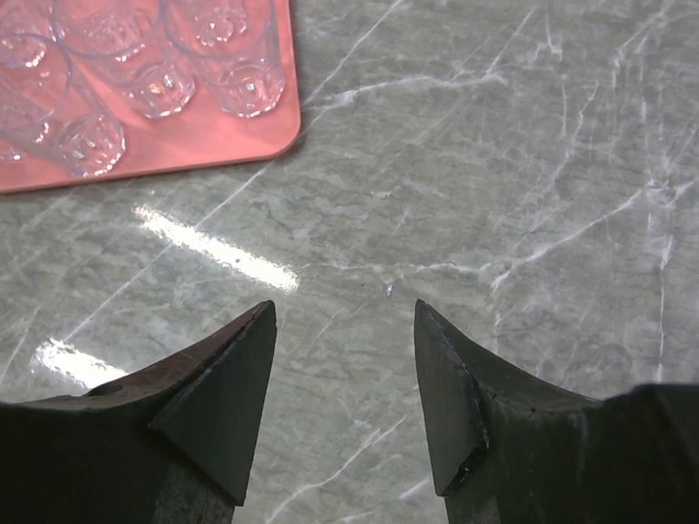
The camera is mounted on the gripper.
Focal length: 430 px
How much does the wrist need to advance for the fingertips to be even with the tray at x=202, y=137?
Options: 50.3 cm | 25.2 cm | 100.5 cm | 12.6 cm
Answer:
25.2 cm
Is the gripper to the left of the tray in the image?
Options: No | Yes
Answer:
No
